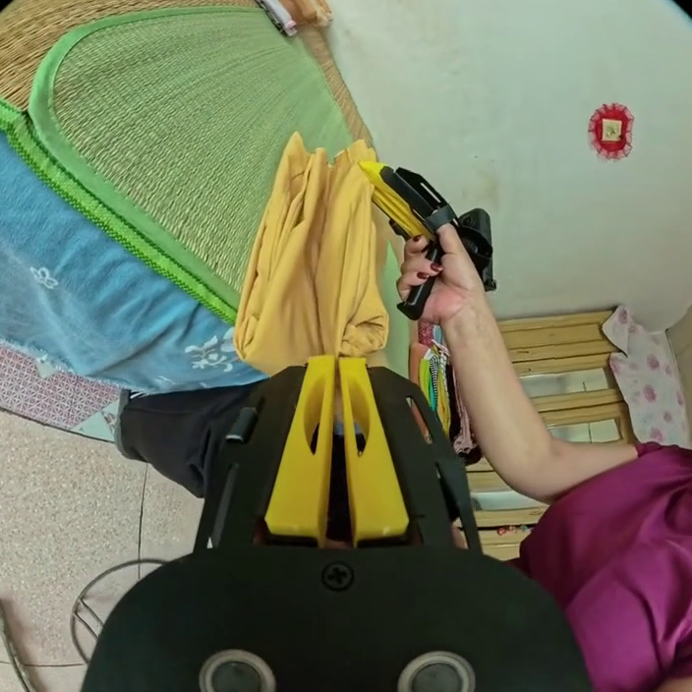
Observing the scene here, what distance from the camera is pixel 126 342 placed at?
0.794 ft

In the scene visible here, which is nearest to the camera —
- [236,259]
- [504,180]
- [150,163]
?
[150,163]

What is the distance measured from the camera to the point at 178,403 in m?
0.418

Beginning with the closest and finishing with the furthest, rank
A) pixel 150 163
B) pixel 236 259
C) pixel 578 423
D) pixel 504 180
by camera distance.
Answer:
pixel 150 163 < pixel 236 259 < pixel 504 180 < pixel 578 423

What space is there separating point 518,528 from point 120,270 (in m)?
2.837

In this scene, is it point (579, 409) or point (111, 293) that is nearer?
point (111, 293)

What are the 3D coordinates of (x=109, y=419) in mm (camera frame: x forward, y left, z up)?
(679, 775, -226)

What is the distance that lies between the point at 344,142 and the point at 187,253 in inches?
35.71

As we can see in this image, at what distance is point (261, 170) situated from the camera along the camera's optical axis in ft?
1.203

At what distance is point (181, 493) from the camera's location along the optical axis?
0.871 meters

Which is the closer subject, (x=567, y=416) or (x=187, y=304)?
(x=187, y=304)

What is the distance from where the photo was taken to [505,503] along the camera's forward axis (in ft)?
6.529

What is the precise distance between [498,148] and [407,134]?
0.526 meters

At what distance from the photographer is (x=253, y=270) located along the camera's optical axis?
0.307 metres

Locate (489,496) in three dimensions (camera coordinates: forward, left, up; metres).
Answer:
(2.099, -1.330, -1.354)

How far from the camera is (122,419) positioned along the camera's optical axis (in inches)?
23.96

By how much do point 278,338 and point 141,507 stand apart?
97.0 centimetres

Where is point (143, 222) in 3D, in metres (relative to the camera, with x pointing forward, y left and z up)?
(0.178, 0.165, 0.105)

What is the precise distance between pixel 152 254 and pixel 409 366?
1.453 meters

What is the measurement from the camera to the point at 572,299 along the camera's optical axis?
2249mm

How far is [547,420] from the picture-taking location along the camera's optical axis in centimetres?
213.0

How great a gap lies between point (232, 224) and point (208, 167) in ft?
0.249

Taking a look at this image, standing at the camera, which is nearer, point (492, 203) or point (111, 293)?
point (111, 293)
